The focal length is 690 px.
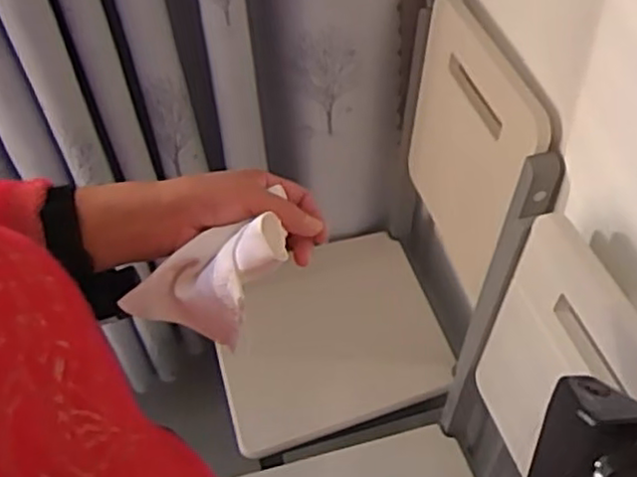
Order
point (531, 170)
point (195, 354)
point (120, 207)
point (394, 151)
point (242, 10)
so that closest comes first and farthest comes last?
point (120, 207) → point (531, 170) → point (242, 10) → point (394, 151) → point (195, 354)

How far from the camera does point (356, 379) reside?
110.9 centimetres

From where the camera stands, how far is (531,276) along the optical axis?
71.5 centimetres

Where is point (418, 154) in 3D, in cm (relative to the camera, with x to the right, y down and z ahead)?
(16.0, -13.4, 110.2)

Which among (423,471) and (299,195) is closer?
(299,195)

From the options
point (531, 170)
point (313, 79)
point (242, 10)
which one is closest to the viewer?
point (531, 170)

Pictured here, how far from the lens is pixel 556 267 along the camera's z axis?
68.4cm

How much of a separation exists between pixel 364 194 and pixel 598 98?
2.119 ft

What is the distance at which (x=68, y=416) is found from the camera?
312mm

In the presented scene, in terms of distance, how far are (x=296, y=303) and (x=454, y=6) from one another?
56.8 cm

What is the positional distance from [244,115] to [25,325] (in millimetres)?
675

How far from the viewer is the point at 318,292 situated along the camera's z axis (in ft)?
4.023

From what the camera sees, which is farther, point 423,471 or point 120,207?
point 423,471

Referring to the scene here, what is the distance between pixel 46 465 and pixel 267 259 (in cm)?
19.2

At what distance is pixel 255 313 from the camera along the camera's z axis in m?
1.208

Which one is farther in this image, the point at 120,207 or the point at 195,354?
the point at 195,354

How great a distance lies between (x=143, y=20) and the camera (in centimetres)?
86.1

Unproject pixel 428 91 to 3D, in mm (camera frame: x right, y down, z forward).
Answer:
(162, -216, 1011)

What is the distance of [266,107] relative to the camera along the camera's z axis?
1.046 meters

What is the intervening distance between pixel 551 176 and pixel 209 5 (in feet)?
1.487

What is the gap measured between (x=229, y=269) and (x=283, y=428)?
661 millimetres

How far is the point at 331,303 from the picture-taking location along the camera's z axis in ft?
3.965

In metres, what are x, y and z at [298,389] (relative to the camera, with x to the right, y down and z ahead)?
(-0.032, 0.240, 1.107)
